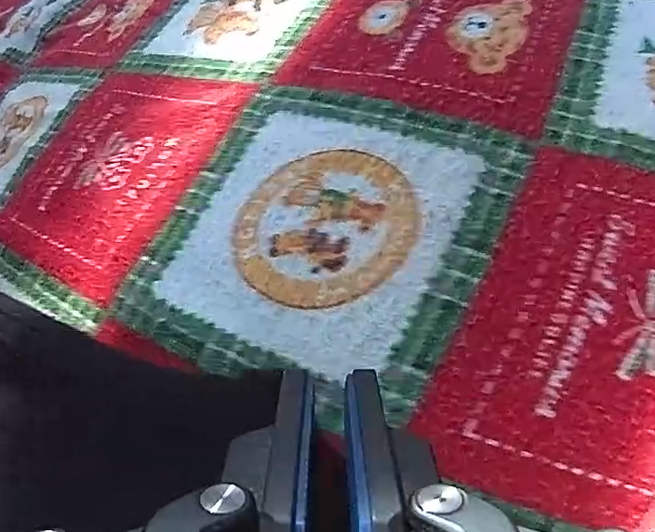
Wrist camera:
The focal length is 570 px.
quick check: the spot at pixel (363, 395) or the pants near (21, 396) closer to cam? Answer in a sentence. In this photo, of the spot at pixel (363, 395) and the pants near (21, 396), the one closer to the camera is the spot at pixel (363, 395).
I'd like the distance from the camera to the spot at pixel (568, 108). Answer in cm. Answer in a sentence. The distance between the camera and the spot at pixel (568, 108) comes out to 16.1 centimetres.
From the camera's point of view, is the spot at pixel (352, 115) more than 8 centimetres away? yes
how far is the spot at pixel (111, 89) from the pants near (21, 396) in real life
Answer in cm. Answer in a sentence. The estimated distance from the spot at pixel (111, 89) to the pants near (21, 396) is 14.9 centimetres.
